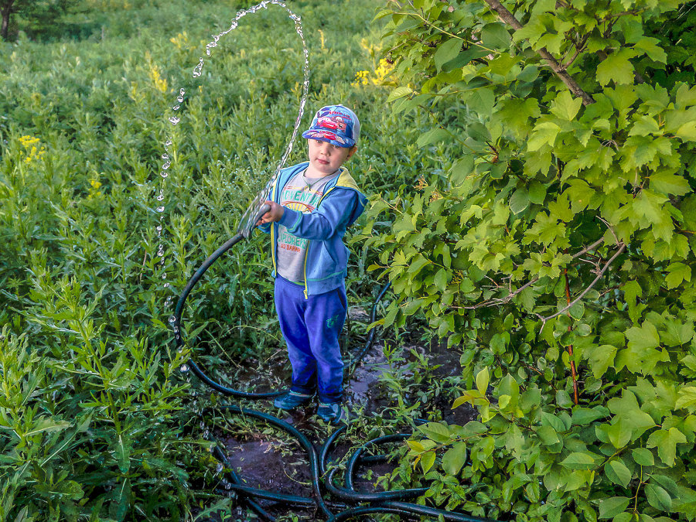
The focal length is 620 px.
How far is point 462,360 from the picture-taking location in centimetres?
259

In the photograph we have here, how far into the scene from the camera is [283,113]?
607 cm

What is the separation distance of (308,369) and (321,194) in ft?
3.32

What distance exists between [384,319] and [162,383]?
1.33 metres

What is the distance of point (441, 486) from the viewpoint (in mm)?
2525

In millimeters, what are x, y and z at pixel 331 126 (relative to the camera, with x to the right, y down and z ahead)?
(-78, -625, 2866)

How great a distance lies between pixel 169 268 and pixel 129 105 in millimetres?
3707

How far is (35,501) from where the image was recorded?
2134mm

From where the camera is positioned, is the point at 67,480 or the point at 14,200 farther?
the point at 14,200

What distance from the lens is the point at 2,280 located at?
3.56 metres

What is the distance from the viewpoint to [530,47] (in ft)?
5.96

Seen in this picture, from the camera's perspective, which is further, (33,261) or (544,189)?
(33,261)

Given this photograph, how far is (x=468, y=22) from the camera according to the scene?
1717mm

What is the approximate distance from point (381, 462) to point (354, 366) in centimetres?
77

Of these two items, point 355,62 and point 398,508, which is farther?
point 355,62

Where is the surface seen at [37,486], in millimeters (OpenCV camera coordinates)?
(-1019, 741, 1993)

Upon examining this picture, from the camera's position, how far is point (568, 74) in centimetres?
170

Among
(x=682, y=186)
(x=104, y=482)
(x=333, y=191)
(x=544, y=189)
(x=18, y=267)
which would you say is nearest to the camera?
(x=682, y=186)

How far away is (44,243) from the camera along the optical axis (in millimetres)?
3898

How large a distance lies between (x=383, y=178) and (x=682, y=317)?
3338 millimetres

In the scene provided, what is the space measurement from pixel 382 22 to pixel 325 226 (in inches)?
371

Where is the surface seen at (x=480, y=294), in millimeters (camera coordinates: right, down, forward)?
(516, 130, 2430)

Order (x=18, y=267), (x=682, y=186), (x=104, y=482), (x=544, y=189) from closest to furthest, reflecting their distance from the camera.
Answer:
(x=682, y=186)
(x=544, y=189)
(x=104, y=482)
(x=18, y=267)
